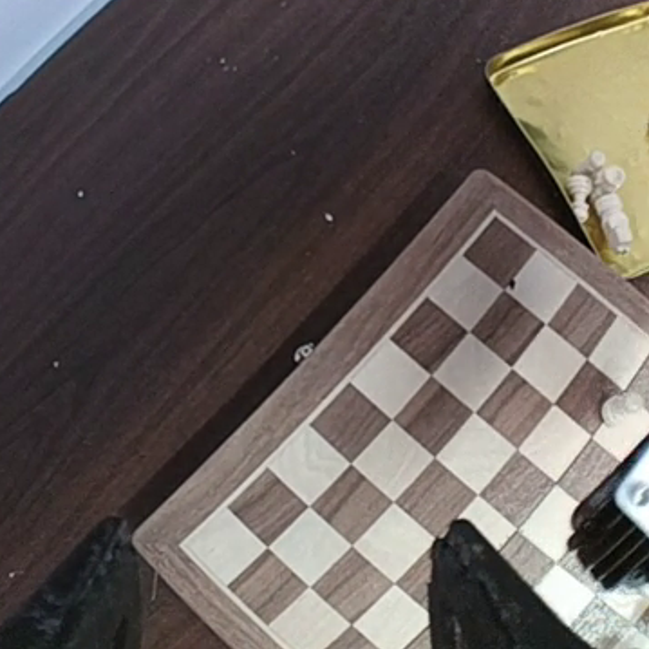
**Question:** Please report the distance between the fingertips and the pawn at (x=617, y=407).
Options: 25.8 cm | 18.2 cm
**Answer:** 25.8 cm

**Question:** What is the full left/right, up/down, forward/back move of the jaws toward the gold tray at (x=581, y=87)?
Options: 20.5 cm left, then 2.5 cm up, then 32.7 cm forward | 20.5 cm left, then 2.5 cm down, then 32.7 cm forward | 20.5 cm right, then 2.5 cm down, then 32.7 cm forward | 20.5 cm right, then 2.5 cm up, then 32.7 cm forward
**Answer:** 20.5 cm right, then 2.5 cm up, then 32.7 cm forward

**Question:** How far does the hand have to reach forward to get level with the board at (x=449, y=400)?
Options: 10.3 cm | 17.3 cm
**Answer:** 17.3 cm

**Question:** Please say whether the board at (x=449, y=400) lies to the right of the robot's hand.
Options: No | Yes
**Answer:** Yes

